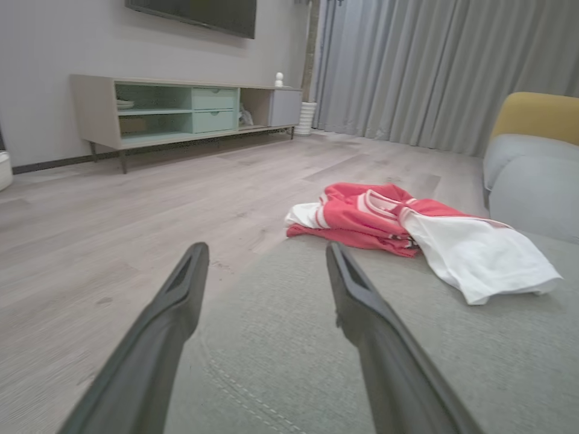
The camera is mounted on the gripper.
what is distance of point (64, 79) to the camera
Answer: 1.55 metres.
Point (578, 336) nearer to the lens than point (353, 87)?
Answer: Yes.
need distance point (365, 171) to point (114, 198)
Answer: 1.70 metres.
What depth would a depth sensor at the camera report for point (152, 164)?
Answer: 1.90 metres.
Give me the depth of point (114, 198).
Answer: 1.33 metres.
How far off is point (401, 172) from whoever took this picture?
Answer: 2.35 metres.
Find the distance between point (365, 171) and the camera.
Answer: 2.28 metres.
